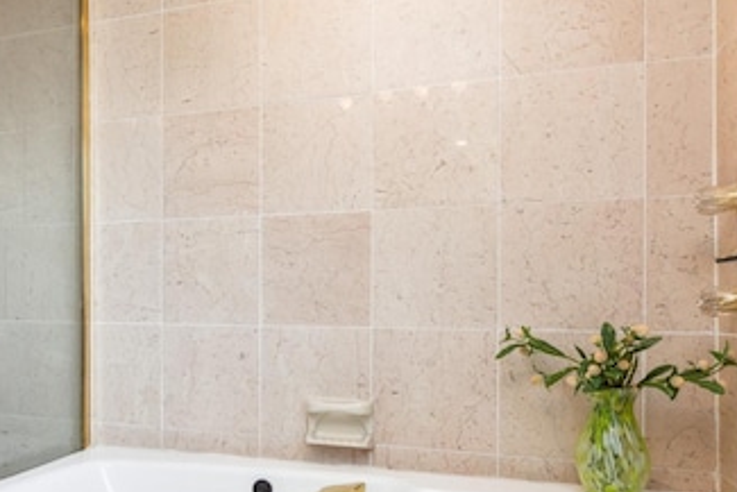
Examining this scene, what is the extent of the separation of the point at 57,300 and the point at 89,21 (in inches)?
32.4

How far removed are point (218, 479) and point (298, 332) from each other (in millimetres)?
422

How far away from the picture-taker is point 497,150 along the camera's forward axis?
5.23 ft

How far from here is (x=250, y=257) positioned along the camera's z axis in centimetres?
166

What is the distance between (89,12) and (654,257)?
160cm

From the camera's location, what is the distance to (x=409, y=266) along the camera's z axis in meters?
1.60

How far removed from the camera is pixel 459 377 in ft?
5.13

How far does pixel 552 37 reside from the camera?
160 cm

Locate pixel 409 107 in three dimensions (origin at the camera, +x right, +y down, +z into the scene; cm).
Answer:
(8, -32, 163)

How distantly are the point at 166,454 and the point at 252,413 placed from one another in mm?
264

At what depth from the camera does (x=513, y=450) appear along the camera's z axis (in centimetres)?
153

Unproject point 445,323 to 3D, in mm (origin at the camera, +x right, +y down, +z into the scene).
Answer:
(170, 189, 1578)

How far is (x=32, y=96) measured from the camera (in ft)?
5.15

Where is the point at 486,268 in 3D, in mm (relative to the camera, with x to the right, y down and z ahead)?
(256, 60, 1571)

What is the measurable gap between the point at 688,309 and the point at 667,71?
51 cm

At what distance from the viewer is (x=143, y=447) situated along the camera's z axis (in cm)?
166

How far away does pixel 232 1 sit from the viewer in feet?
5.69

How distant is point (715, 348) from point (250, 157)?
113 centimetres
